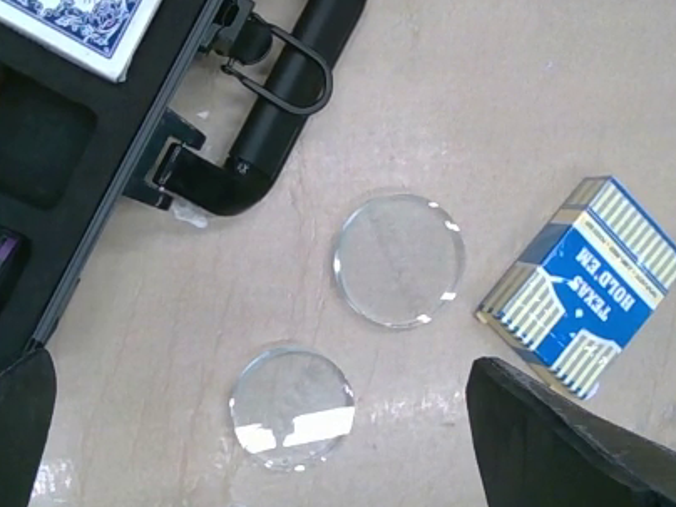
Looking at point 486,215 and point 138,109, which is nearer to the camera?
point 138,109

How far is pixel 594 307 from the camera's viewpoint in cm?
36.0

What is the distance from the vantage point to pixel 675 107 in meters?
0.389

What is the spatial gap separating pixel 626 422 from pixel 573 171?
0.454 feet

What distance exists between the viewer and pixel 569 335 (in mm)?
357

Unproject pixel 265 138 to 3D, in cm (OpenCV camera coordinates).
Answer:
(-3.1, -4.9, 30.5)

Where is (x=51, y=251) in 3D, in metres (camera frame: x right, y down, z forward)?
(-0.105, -0.001, 0.257)

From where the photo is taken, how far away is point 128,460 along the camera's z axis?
32.2cm

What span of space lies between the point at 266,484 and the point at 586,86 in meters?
0.253

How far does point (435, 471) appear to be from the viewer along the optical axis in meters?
0.366

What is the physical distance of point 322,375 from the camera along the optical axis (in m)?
0.343

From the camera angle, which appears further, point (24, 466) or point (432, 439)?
point (432, 439)

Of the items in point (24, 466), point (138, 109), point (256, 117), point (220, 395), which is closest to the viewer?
point (24, 466)

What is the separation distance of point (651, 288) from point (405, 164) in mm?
139

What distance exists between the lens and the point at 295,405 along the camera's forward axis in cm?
34.1

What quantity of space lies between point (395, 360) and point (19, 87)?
0.208m

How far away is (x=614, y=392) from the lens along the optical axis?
392 mm

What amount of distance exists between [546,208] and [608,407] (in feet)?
0.371

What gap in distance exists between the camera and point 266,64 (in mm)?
314

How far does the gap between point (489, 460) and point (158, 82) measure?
0.619ft

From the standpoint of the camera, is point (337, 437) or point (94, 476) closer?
point (94, 476)

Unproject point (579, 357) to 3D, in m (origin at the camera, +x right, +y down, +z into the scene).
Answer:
(0.117, 0.050, 0.359)

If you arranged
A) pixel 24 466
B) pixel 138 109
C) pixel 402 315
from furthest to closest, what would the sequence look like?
1. pixel 402 315
2. pixel 138 109
3. pixel 24 466
